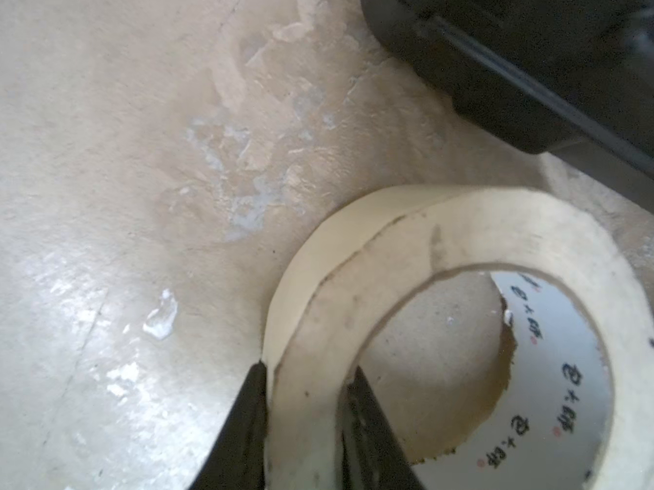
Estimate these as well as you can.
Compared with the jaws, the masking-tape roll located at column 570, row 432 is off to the right.
